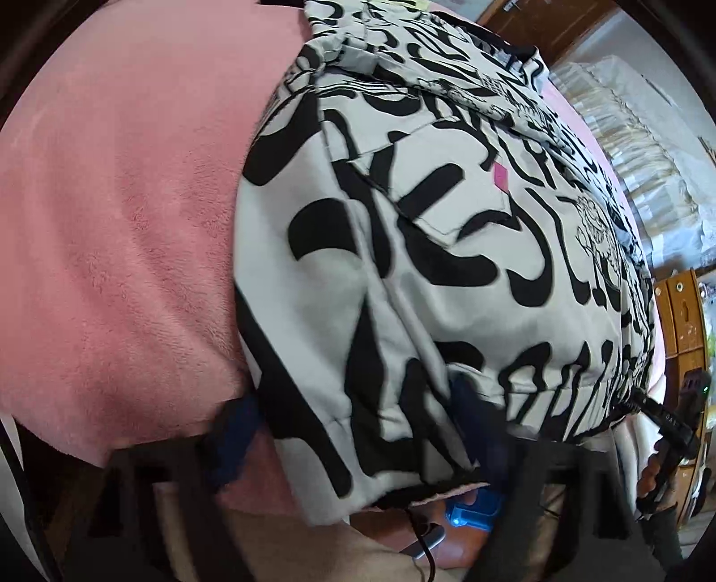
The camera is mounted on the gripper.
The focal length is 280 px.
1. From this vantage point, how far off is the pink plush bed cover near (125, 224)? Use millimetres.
That's 89mm.
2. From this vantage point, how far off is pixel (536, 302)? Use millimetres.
That's 124mm.
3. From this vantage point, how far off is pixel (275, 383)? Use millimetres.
That's 91mm.
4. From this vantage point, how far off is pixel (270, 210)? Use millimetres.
That's 104mm.
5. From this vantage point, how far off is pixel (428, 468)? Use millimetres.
That's 94mm.
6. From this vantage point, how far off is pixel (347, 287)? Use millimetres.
That's 99mm.
